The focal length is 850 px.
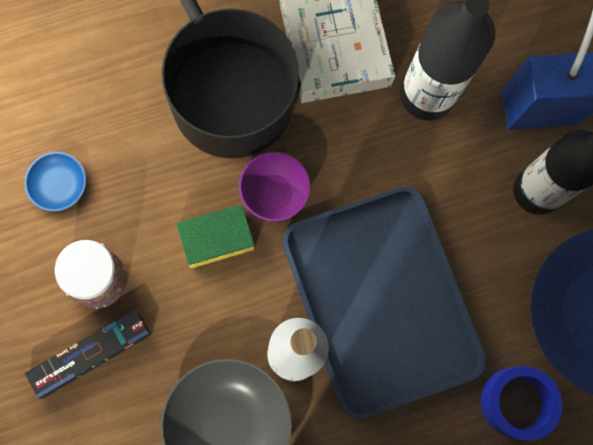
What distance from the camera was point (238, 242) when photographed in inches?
49.53

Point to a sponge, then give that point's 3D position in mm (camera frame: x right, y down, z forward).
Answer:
(215,236), at (-120, 20, 1258)

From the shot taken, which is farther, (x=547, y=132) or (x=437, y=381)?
(x=547, y=132)

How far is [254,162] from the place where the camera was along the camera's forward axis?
128.4 cm

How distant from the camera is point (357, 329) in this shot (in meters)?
1.27

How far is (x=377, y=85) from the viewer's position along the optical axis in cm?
133.7

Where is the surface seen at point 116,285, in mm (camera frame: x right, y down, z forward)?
(-257, 90, 1205)

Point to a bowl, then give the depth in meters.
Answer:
(55, 181), 1.298 meters

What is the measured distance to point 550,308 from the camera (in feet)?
4.21

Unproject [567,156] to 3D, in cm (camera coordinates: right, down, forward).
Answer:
(35.5, -8.6, 112.8)

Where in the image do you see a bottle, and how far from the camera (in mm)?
(447, 58), 1122 mm

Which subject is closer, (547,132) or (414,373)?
(414,373)

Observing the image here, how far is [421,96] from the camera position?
127.0 centimetres

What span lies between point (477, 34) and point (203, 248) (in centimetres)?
48.9

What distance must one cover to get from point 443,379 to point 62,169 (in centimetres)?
66.1

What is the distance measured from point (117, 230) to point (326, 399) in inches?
15.96

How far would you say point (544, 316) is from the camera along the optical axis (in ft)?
4.19

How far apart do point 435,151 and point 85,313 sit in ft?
1.95

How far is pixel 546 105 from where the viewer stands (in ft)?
4.09
